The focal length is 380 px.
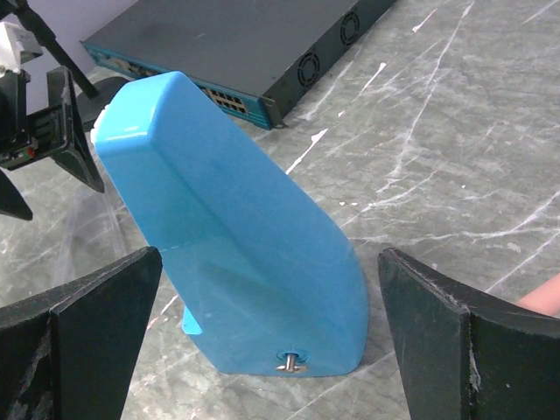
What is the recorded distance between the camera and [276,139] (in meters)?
0.405

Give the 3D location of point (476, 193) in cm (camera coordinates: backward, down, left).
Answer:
(-29.3, -1.3, -15.3)

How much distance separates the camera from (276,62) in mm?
413

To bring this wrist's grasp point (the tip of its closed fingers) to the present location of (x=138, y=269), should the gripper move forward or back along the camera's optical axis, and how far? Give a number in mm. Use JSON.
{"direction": "back", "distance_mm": 20}

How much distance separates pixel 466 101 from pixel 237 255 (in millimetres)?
296

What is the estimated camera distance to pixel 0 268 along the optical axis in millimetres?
425

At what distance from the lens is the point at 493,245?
0.265 meters

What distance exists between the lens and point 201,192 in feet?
0.460

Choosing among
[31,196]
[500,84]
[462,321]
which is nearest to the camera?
[462,321]

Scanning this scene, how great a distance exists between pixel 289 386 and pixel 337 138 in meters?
0.231

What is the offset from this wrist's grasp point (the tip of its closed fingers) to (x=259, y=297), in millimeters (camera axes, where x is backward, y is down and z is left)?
(-34, 24, 6)

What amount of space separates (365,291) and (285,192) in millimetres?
115

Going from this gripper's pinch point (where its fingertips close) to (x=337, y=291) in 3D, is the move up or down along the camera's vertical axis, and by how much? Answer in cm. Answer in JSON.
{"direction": "down", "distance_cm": 2.8}

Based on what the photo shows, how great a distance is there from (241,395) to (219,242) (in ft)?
0.505

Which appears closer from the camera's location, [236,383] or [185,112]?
[185,112]

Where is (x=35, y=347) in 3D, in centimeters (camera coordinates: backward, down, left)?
(-7.6, 2.8, 4.9)

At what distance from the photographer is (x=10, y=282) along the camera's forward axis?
40.6cm

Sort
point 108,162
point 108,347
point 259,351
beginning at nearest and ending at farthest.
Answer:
point 108,347 → point 108,162 → point 259,351

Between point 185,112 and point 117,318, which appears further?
point 185,112

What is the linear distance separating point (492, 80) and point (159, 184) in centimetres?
34.9

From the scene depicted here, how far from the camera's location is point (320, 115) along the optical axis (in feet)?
1.330

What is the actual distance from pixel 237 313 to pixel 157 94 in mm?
115

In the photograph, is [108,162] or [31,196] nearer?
[108,162]

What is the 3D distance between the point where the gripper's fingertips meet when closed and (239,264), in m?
0.022

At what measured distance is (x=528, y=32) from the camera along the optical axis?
379 mm

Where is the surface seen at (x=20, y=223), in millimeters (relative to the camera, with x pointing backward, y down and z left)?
(-463, 17, 317)

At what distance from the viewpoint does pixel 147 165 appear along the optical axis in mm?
131
